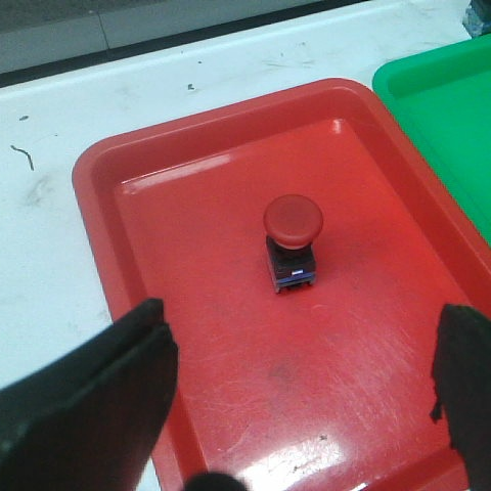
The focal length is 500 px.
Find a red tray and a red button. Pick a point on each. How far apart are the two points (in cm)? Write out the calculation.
Red tray: pixel (305, 393), depth ≈ 33.0 cm
Red button: pixel (292, 219), depth ≈ 31.5 cm
Offset across the image ≈ 11.4 cm
Depth offset = 33.0 - 31.5 = 1.5 cm
Total distance = sqrt(offset across the image^2 + depth offset^2) = sqrt(11.4^2 + 1.5^2) = 11.5 cm
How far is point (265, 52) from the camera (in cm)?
51.9
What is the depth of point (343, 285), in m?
0.38
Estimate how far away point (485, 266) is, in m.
0.36
